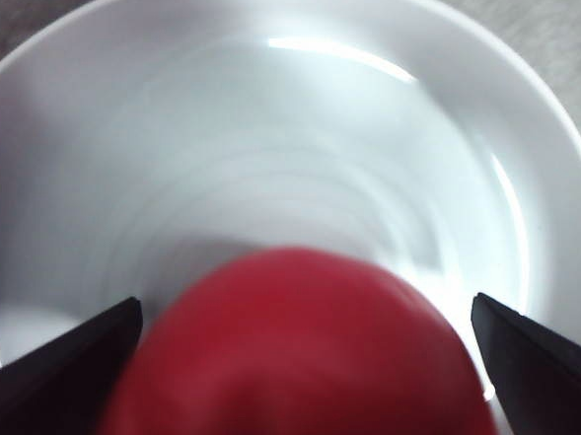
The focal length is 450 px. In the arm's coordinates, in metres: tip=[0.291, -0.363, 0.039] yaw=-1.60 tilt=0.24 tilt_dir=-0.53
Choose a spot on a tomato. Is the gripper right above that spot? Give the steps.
Tomato: at (301, 359)
Where the gripper would land: (311, 308)
Error right in the picture ≈ -0.006 m
Error up in the picture ≈ 0.002 m
Picture right, in the arm's axes = (cos(yaw), sin(yaw)) = (cos(-1.60), sin(-1.60)) = (-0.029, -1.000)
Picture up, in the arm's axes = (-sin(yaw), cos(yaw)) = (1.000, -0.029)
Move = error right · picture right + error up · picture up = -0.006 · (-0.029, -1.000) + 0.002 · (1.000, -0.029) = (0.002, 0.006) m
Target = tip + move = (0.291, -0.363) + (0.002, 0.006) = (0.293, -0.357) m
Length of the move = √(0.002² + 0.006²) = 0.006 m
Lined up (within 0.02 m)? 0.006 < 0.02, so yes
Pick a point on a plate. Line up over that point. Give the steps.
Plate: at (282, 110)
Where the gripper would land: (311, 308)
Error right in the picture ≈ -0.008 m
Error up in the picture ≈ 0.054 m
Picture right, in the arm's axes = (cos(yaw), sin(yaw)) = (cos(-1.60), sin(-1.60)) = (-0.029, -1.000)
Picture up, in the arm's axes = (-sin(yaw), cos(yaw)) = (1.000, -0.029)
Move = error right · picture right + error up · picture up = -0.008 · (-0.029, -1.000) + 0.054 · (1.000, -0.029) = (0.054, 0.006) m
Target = tip + move = (0.291, -0.363) + (0.054, 0.006) = (0.345, -0.357) m
Length of the move = √(0.054² + 0.006²) = 0.054 m
Already lined up (within 0.02 m)? 0.054 ≥ 0.02, so no
